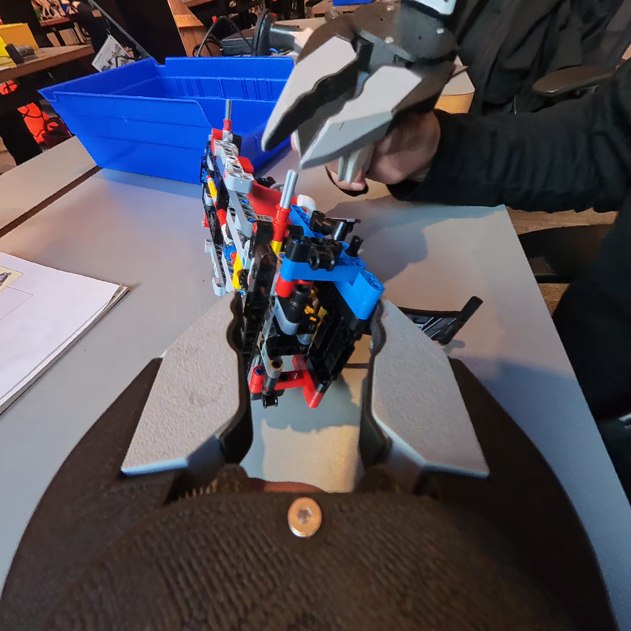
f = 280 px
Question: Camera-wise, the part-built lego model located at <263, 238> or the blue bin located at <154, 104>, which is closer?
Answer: The part-built lego model.

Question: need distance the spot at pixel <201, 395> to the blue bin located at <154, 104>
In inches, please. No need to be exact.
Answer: 15 in.

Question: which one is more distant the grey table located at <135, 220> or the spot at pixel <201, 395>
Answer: The grey table located at <135, 220>.

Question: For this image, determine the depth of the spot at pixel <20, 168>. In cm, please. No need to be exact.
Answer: 47 cm.

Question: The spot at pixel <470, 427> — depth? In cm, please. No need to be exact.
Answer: 7 cm.

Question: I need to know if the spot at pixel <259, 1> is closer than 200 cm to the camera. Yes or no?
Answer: No.

